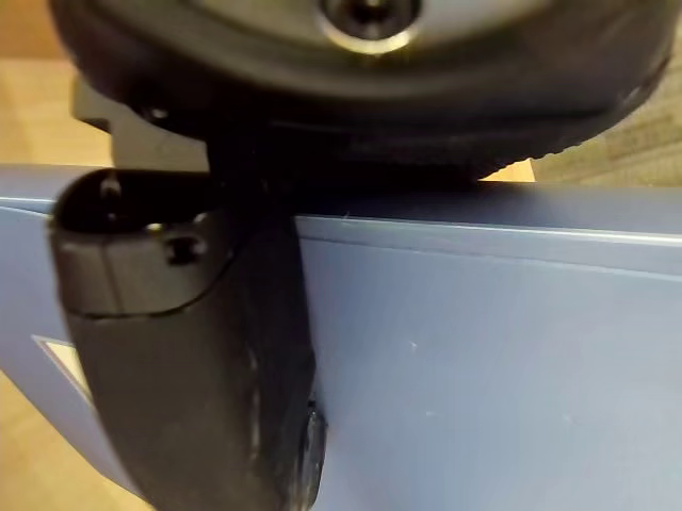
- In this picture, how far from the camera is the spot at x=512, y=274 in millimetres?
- Somewhere near 68 mm.
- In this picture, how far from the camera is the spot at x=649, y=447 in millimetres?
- Somewhere near 80 mm.
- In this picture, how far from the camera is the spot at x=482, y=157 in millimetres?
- Somewhere near 63 mm.
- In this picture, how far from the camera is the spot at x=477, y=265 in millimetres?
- Somewhere near 69 mm.
